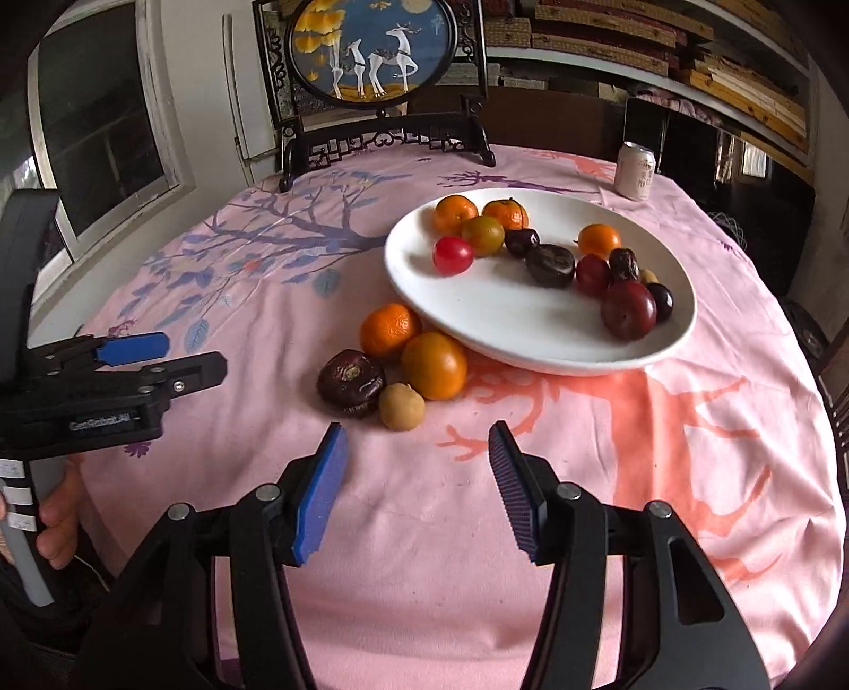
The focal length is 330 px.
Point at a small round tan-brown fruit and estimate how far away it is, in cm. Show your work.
Position in the image: (402, 406)
Opposite edges: (401, 383), (401, 431)
Size in pixels = 431 - 383 = 48 px
Physical size ≈ 2.5 cm
Depth = focal length · physical size / size in pixels = 330 · 2.5 / 48 = 17.2 cm
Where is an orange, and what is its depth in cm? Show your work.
Position in the image: (431, 358)
Opposite edges: (434, 331), (434, 399)
Size in pixels = 399 - 331 = 68 px
Physical size ≈ 3.6 cm
Depth = focal length · physical size / size in pixels = 330 · 3.6 / 68 = 17.5 cm
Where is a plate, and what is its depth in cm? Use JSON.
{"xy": [523, 324], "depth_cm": 21.3}
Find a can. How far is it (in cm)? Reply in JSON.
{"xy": [635, 164], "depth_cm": 36.1}
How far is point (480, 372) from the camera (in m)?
0.196
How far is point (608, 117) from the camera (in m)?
0.790
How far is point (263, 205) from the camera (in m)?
0.473
